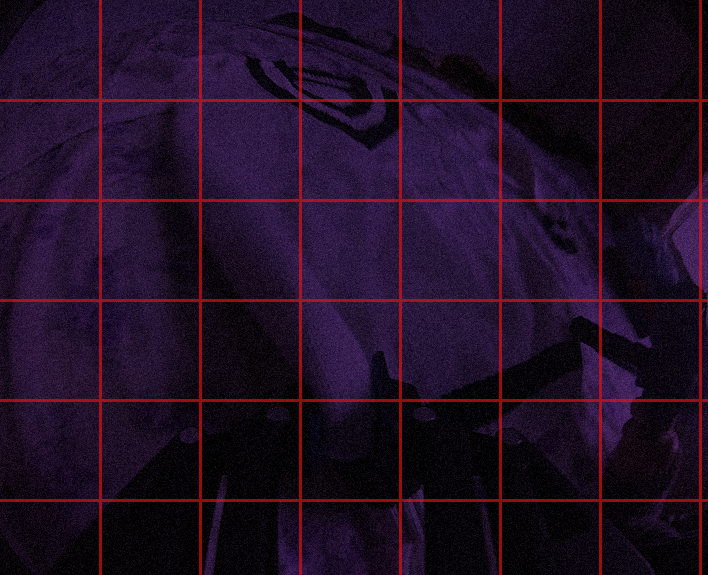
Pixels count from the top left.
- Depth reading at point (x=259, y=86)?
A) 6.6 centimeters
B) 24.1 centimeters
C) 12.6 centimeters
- B
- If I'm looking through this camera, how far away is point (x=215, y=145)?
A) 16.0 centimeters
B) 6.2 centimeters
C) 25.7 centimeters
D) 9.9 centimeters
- A
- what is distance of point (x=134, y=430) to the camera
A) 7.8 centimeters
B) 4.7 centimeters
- A
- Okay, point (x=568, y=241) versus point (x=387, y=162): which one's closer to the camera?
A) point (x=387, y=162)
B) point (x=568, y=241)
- A
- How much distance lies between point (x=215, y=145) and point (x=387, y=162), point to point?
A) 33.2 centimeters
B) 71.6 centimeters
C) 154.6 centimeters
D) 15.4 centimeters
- D
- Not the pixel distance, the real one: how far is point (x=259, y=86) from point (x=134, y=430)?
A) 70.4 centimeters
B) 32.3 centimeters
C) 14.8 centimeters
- B
